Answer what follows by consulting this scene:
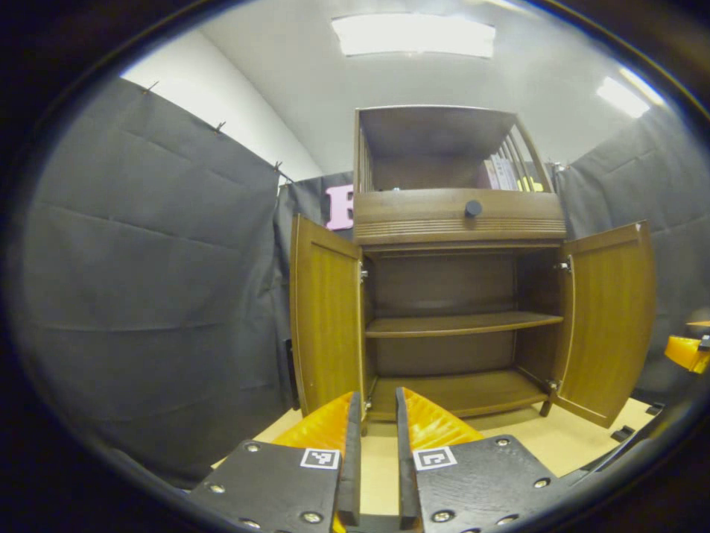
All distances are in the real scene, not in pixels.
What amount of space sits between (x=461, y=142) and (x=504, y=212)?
56.6 centimetres

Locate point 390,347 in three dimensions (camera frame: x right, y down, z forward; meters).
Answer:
(0.136, 0.366, 0.887)

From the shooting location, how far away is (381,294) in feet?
3.00

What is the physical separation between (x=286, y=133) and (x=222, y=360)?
2.42 metres

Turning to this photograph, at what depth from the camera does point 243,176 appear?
4.588 ft

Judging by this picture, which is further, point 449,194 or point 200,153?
point 200,153

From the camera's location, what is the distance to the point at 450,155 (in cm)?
95.6

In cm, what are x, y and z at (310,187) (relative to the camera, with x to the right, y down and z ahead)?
(-36.8, -72.7, 181.8)

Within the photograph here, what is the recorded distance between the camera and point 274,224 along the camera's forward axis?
165.3 centimetres

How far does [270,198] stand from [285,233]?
34.8cm

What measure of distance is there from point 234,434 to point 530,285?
1.58m

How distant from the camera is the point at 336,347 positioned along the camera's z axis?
0.45 meters

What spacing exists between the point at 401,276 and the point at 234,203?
3.679ft

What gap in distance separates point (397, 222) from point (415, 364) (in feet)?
2.11

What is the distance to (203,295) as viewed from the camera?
99.6 centimetres

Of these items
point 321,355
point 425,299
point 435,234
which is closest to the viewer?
point 321,355

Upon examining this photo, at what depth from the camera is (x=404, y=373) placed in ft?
2.82

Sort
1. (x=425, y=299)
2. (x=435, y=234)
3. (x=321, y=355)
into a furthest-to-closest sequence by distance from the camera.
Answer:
(x=425, y=299) → (x=435, y=234) → (x=321, y=355)

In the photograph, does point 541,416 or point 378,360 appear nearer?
point 541,416

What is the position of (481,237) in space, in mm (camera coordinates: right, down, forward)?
(324, -87, 547)

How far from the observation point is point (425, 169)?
3.200 ft

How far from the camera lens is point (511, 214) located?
21.25 inches
